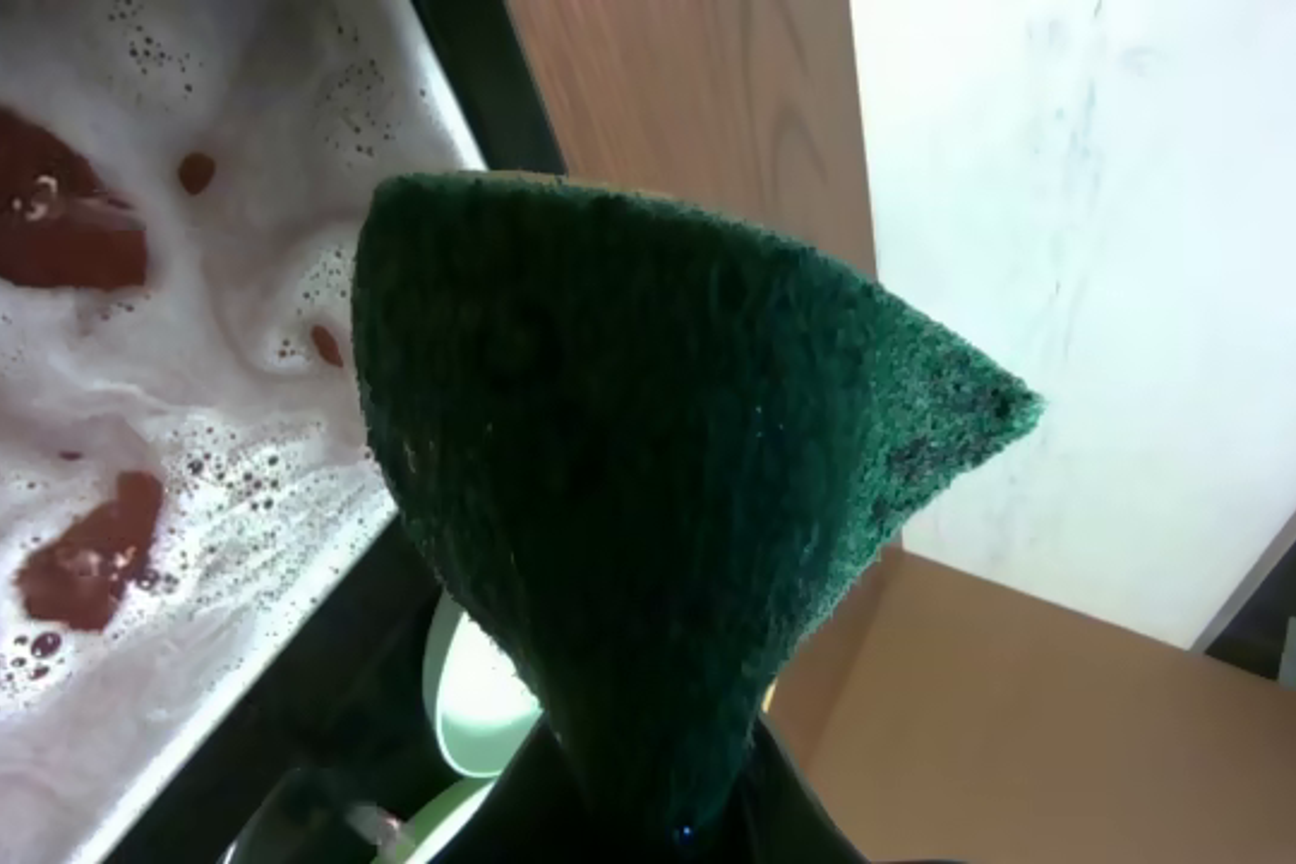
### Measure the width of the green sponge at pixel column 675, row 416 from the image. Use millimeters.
It's about 61 millimeters across.

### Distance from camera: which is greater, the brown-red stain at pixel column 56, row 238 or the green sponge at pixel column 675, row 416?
That's the brown-red stain.

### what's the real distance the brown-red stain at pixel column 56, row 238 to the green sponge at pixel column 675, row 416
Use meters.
About 0.167 meters, straight-line.

